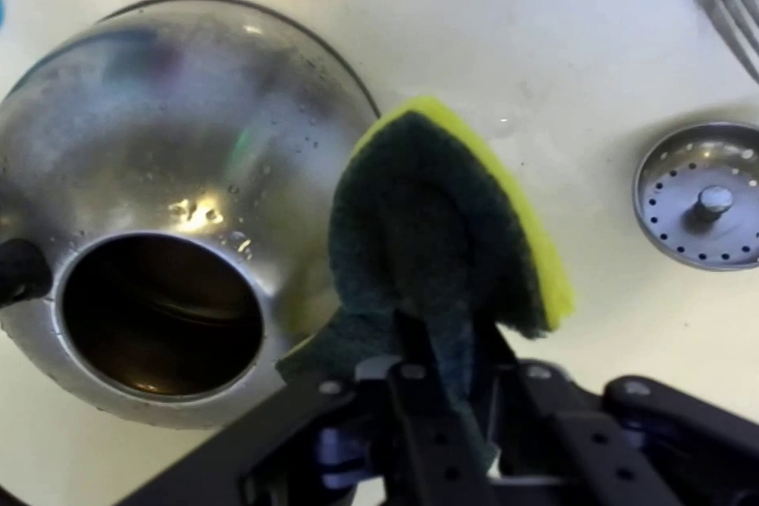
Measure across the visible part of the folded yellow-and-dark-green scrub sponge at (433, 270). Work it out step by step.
Actual size ≈ 6.0 cm
Opposite edges: (329, 225), (557, 325)
Size in the image = sqrt((557 - 329)^2 + (325 - 225)^2) = 249 px
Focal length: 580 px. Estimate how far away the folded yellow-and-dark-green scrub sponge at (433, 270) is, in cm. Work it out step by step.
Depth = focal length * actual size / size in the image = 580 * 6.0 / 249 = 14.0 cm
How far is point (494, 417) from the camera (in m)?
0.137
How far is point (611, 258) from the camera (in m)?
0.343
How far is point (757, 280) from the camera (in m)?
0.352
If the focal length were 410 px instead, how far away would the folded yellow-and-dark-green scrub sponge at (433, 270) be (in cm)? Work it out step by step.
Depth = focal length * actual size / size in the image = 410 * 6.0 / 249 = 9.9 cm
